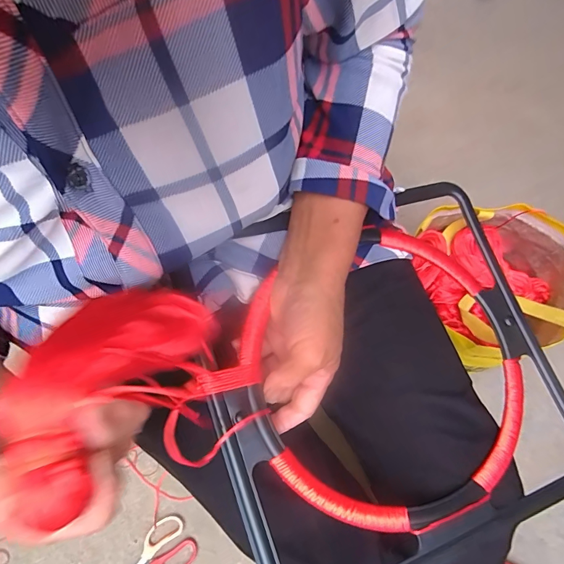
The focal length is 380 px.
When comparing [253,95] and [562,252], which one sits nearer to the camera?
[253,95]

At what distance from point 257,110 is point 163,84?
53 millimetres

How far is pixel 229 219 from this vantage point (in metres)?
0.268

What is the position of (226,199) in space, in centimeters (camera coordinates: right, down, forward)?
(-3.5, -5.1, 25.5)

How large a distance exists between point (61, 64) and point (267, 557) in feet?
1.057

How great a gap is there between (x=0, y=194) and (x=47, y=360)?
96 mm

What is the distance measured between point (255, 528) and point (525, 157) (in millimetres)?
1339

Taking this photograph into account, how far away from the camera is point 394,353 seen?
0.350 meters

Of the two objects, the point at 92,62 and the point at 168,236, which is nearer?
the point at 92,62

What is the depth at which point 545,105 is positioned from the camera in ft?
3.882

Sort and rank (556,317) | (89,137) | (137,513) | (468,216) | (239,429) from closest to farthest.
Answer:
(89,137) < (239,429) < (468,216) < (556,317) < (137,513)

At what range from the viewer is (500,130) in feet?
4.131

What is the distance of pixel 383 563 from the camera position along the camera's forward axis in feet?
1.228

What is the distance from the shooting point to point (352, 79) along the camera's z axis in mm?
312

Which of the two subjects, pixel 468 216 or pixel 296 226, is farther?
pixel 468 216

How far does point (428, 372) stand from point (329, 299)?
136mm

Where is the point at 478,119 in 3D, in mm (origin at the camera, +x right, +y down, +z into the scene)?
(666, -533, 1314)

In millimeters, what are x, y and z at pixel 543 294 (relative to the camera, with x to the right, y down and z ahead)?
(413, 23, 578)

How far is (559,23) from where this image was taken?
4.228 feet

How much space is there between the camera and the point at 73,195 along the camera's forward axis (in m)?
0.220

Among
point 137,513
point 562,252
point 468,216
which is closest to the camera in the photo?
point 468,216

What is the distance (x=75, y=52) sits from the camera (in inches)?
7.21

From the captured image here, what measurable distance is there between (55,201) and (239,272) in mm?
147
